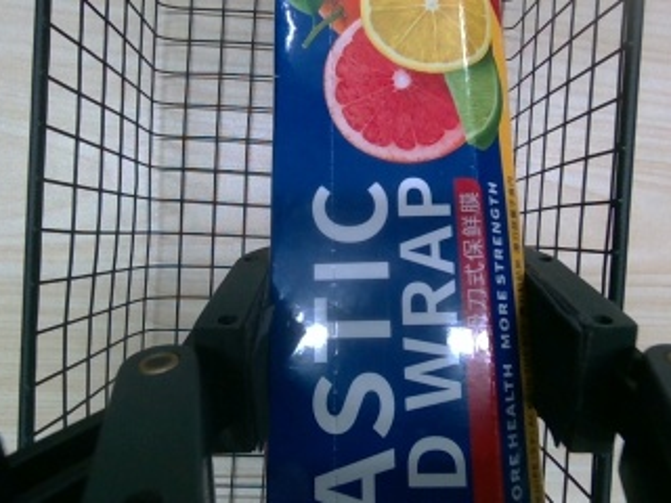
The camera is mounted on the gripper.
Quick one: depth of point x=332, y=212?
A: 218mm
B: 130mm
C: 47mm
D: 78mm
D: 78mm
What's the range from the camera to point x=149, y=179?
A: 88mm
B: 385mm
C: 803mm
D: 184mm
D: 184mm
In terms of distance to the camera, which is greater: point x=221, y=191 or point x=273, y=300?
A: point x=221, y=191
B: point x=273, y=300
A: point x=221, y=191
